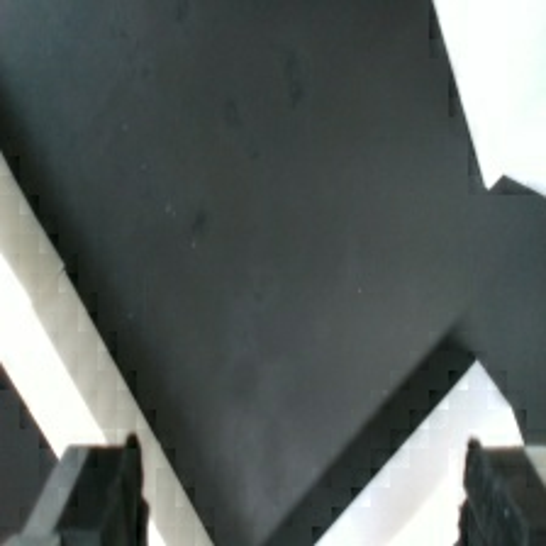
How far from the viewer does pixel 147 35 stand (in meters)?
0.173

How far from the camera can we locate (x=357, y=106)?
7.20 inches

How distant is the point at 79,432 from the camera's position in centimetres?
17.0

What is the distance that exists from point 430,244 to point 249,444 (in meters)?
0.112

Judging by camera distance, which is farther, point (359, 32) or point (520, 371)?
point (520, 371)

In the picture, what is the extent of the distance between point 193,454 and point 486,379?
0.155 metres

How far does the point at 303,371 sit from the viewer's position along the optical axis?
8.04 inches

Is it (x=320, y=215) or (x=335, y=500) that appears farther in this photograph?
(x=335, y=500)

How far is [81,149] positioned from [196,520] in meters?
0.123

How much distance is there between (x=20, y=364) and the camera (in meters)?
0.163

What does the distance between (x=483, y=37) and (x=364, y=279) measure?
8.4 cm

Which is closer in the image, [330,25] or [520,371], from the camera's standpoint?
[330,25]

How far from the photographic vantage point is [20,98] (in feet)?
0.575

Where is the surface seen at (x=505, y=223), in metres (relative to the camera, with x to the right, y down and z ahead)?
(0.116, -0.013, 0.196)

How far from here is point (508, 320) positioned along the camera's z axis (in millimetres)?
205

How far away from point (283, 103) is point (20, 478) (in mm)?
179

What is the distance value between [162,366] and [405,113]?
0.141m

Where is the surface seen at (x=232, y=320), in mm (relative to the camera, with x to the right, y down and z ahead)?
(-23, 15, 197)

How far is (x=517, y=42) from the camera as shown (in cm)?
18.1

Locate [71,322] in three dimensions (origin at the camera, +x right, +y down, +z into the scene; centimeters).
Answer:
(-9.5, 1.4, 18.0)

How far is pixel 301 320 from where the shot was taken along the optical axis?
0.654ft
